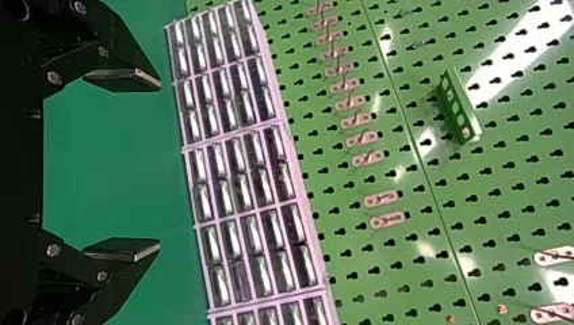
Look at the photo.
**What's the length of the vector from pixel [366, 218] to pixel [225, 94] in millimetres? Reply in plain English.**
Around 421 mm.

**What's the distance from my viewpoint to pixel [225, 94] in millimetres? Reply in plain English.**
Pixel [225, 94] sits about 629 mm away.

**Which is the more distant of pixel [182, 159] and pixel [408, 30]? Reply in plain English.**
Pixel [408, 30] is more distant.

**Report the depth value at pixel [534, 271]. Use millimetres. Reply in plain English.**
Pixel [534, 271] sits about 590 mm away.

